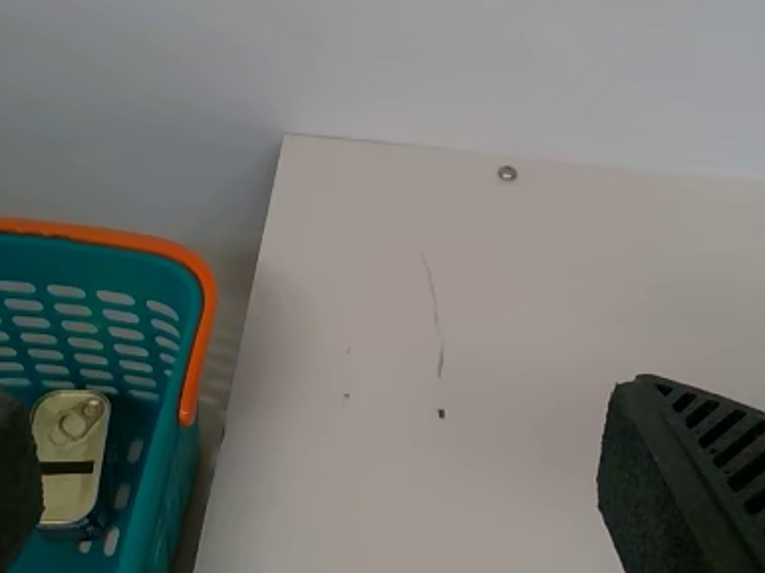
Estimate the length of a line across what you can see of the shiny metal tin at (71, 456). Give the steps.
Real size ≈ 9.9 cm
Edge pixels: (71, 390), (71, 526)
Apparent size = 526 − 390 = 136 px
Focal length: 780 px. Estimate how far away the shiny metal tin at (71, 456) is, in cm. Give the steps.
Distance from the camera = focal length × real size / apparent size = 780 × 9.9 / 136 = 56.8 cm
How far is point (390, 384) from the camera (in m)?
0.481
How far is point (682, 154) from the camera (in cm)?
57.8
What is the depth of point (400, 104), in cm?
56.3
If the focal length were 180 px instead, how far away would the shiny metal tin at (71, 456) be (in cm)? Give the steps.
Distance from the camera = focal length × real size / apparent size = 180 × 9.9 / 136 = 13.1 cm
